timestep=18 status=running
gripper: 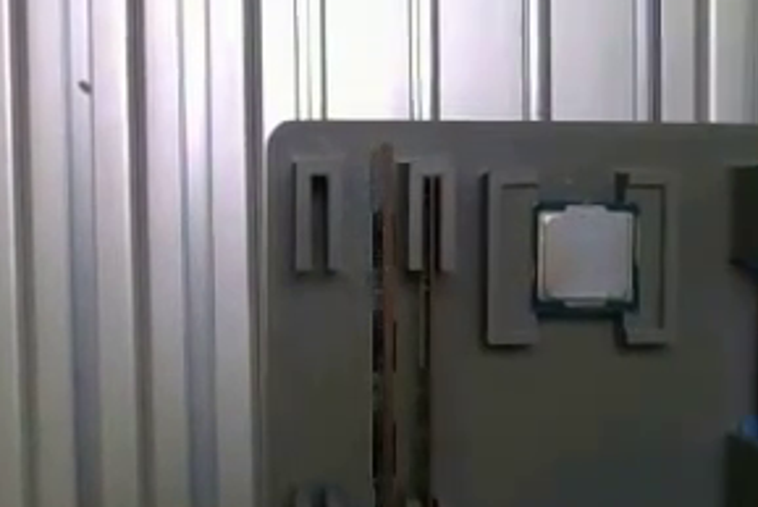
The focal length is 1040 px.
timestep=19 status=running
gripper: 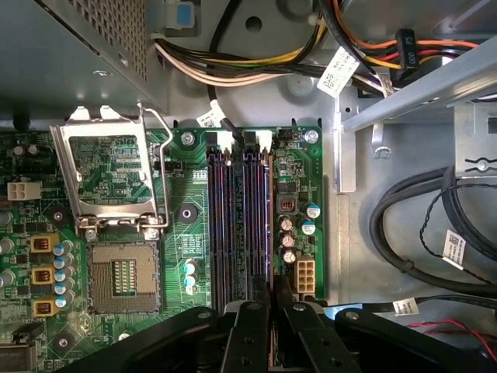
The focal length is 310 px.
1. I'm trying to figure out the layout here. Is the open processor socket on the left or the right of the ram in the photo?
left
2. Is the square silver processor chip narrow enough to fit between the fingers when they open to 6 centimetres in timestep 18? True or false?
true
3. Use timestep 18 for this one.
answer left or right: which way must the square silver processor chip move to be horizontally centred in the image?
left
